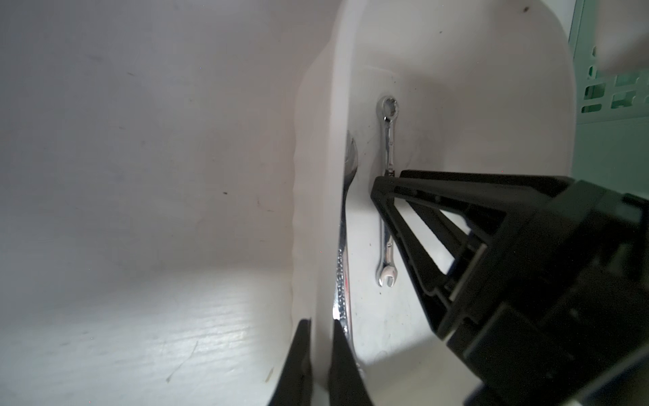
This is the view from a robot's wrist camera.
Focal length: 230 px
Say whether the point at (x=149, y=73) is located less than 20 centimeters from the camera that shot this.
yes
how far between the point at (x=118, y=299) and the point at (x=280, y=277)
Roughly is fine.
7 centimeters
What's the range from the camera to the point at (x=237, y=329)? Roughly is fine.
12 centimeters
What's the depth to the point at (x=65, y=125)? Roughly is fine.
8 centimeters
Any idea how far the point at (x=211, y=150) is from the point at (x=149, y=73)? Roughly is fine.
4 centimeters
